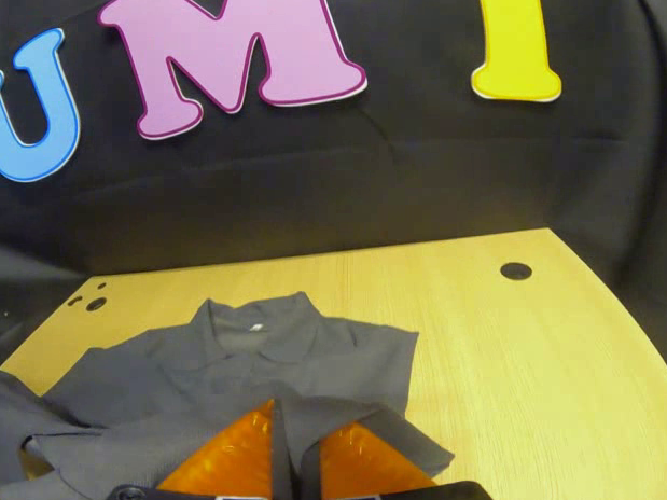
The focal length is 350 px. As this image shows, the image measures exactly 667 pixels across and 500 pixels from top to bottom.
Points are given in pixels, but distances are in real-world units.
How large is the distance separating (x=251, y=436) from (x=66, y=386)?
493mm

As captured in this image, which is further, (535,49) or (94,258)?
(94,258)

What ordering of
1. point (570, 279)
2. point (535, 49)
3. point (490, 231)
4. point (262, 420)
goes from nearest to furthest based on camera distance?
point (262, 420) → point (535, 49) → point (570, 279) → point (490, 231)

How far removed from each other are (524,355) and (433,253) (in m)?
0.297

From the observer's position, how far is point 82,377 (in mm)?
400

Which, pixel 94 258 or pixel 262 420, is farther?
pixel 94 258

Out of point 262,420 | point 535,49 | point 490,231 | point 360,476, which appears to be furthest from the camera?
point 490,231

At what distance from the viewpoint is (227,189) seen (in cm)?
56.3

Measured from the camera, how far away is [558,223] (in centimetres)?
59.6

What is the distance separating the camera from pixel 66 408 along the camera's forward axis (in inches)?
12.97

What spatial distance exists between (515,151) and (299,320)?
0.465m

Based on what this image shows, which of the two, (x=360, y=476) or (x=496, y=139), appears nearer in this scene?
(x=360, y=476)

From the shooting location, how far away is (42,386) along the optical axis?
39.1 centimetres

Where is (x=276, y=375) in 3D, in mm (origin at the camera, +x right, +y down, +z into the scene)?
(-66, 172, 389)

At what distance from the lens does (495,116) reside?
1.503 feet

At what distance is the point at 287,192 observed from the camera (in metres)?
0.571

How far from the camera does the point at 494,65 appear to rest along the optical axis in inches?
15.66

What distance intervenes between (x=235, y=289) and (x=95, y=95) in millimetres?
474

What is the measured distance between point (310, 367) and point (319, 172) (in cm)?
33.8

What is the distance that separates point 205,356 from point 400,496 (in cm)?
45.0

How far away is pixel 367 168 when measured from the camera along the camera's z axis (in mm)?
537

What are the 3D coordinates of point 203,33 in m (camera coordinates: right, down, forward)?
(-0.168, -0.348, 0.370)

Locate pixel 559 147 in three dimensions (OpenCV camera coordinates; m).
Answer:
(0.399, -0.200, 0.481)
